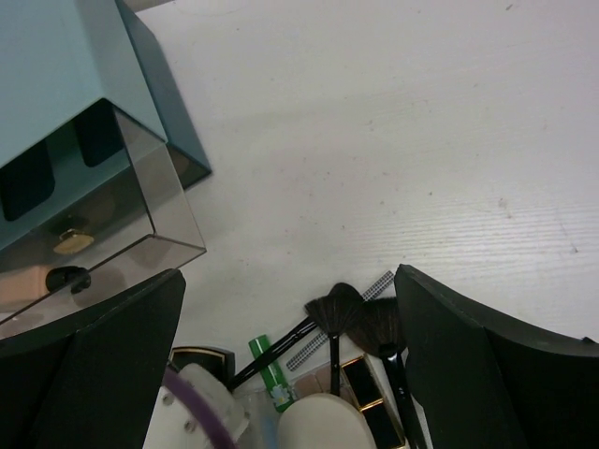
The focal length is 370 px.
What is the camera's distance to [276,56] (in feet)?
1.40

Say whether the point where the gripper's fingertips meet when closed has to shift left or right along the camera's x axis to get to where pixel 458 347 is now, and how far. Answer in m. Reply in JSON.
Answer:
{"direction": "right", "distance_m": 0.043}

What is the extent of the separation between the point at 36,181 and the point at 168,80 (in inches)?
7.17

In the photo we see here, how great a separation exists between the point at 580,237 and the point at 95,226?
0.47 meters

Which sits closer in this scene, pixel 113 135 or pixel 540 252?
pixel 540 252

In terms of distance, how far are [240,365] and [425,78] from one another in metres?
0.34

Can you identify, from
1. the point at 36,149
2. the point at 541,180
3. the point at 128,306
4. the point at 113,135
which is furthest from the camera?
the point at 36,149

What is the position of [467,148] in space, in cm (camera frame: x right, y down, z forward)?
(15.4, -7.3, 34.2)

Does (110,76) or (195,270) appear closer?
(110,76)

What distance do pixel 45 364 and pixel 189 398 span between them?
0.407 feet

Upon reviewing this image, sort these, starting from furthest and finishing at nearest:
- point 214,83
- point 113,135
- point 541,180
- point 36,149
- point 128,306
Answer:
point 214,83 > point 36,149 > point 113,135 > point 541,180 > point 128,306

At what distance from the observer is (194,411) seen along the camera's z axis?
0.18 m

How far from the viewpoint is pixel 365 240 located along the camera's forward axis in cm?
35.0

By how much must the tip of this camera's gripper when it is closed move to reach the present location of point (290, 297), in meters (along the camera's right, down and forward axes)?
(-0.005, 0.049, 0.209)

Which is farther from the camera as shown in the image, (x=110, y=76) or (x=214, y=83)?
(x=214, y=83)

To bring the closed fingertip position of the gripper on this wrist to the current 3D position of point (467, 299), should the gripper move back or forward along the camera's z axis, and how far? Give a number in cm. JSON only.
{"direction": "back", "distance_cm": 4.7}

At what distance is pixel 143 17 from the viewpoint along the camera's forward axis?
0.51 metres

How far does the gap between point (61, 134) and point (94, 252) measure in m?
0.14

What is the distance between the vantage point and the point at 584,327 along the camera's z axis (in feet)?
0.94

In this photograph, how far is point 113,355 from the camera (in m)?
0.09

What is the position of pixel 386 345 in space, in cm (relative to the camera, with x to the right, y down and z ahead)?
(7.3, 10.2, 31.7)

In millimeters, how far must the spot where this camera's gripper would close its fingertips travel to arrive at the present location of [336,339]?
202

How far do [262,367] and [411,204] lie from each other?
0.670 feet

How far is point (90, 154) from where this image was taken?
359 millimetres

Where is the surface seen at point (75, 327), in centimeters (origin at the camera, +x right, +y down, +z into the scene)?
(-5.3, 2.4, 8.7)

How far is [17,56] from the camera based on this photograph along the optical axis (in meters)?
0.31

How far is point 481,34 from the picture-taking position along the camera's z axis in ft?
1.19
